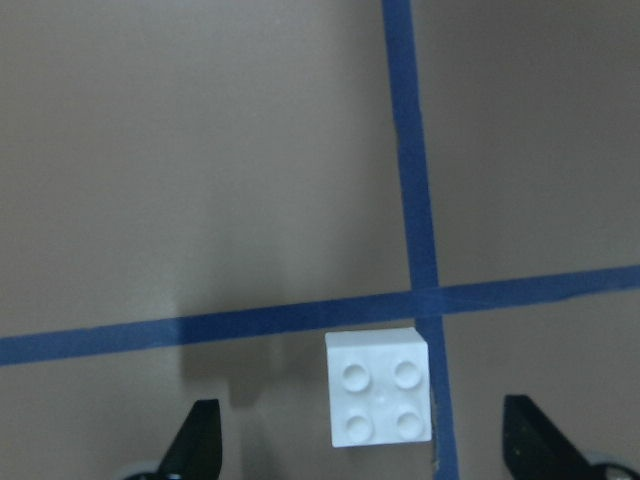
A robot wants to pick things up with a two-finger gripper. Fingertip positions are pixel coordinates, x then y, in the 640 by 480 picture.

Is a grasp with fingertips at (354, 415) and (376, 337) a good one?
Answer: No

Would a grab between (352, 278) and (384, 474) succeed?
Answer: Yes

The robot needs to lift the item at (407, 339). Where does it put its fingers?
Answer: [[294, 383], [450, 374]]

